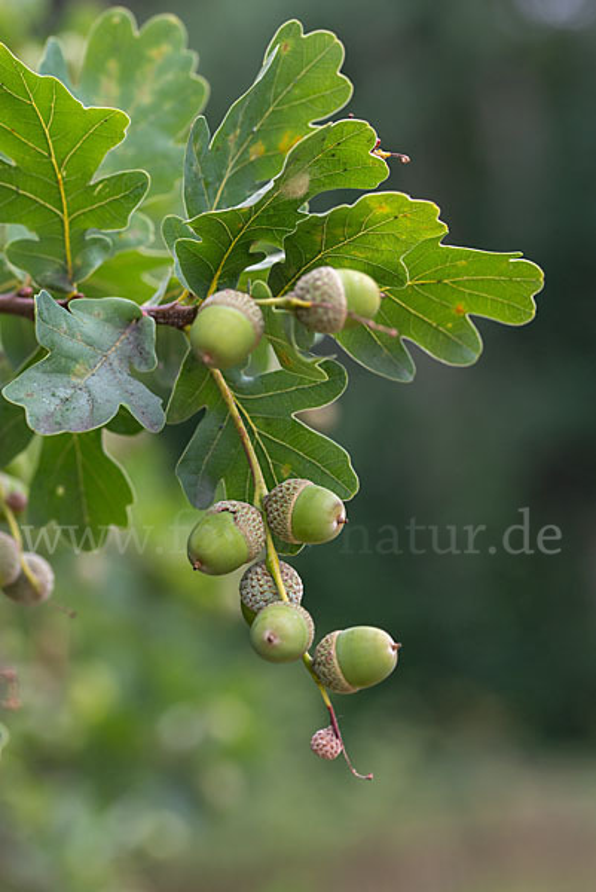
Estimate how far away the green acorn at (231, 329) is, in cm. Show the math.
Endpoints: (226, 289), (226, 369)
True size ≈ 2.1 cm
Size in pixels = 369 − 289 = 80 px
Focal length ≈ 3430 px
Distance = focal length × true size / size in pixels = 3430 × 2.1 / 80 = 90.0 cm
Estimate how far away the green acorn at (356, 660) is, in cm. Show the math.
Endpoints: (312, 660), (398, 660)
True size ≈ 2.3 cm
Size in pixels = 398 − 312 = 86 px
Distance = focal length × true size / size in pixels = 3430 × 2.3 / 86 = 91.7 cm
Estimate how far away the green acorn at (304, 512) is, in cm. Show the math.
Endpoints: (264, 512), (346, 512)
True size ≈ 2.3 cm
Size in pixels = 346 − 264 = 82 px
Distance = focal length × true size / size in pixels = 3430 × 2.3 / 82 = 96.2 cm
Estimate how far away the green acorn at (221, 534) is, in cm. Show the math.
Endpoints: (187, 539), (265, 539)
True size ≈ 2.2 cm
Size in pixels = 265 − 187 = 78 px
Distance = focal length × true size / size in pixels = 3430 × 2.2 / 78 = 96.7 cm
